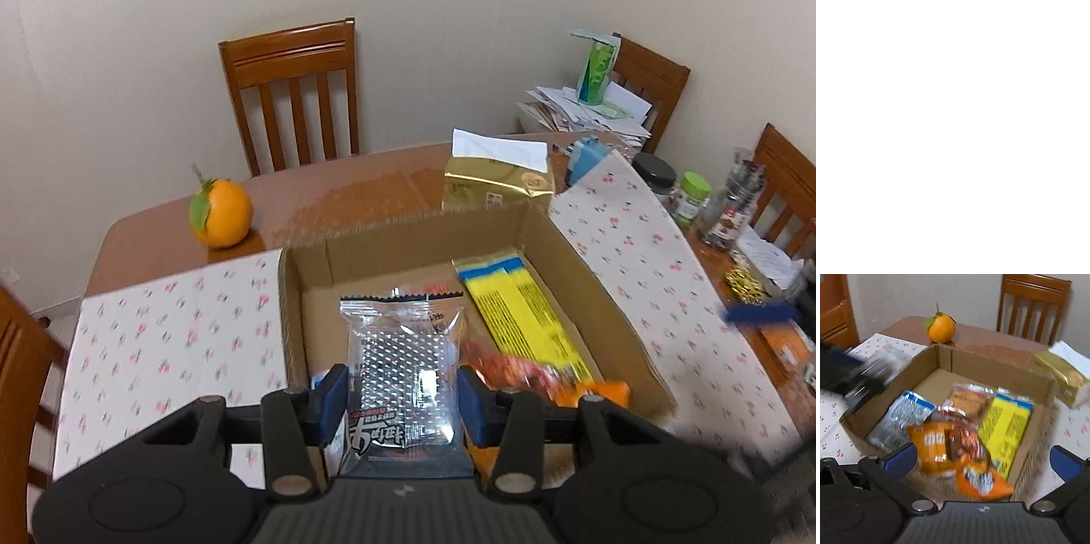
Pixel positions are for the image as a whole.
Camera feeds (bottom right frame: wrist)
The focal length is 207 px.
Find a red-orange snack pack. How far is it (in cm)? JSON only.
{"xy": [963, 440], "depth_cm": 27.6}
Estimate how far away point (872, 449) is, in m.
0.222
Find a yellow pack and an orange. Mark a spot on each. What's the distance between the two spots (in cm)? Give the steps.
Yellow pack: at (1008, 424), depth ≈ 31.7 cm
Orange: at (940, 329), depth ≈ 51.3 cm
Offset in the image plane ≈ 26.5 cm
Depth offset = 51.3 - 31.7 = 19.6 cm
Distance = √(offset in the image plane² + depth offset²) = √(26.5² + 19.6²) = 33.0 cm
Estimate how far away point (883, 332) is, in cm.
59.6
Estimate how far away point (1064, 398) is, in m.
0.399
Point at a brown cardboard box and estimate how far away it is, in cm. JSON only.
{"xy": [941, 359], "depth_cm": 42.3}
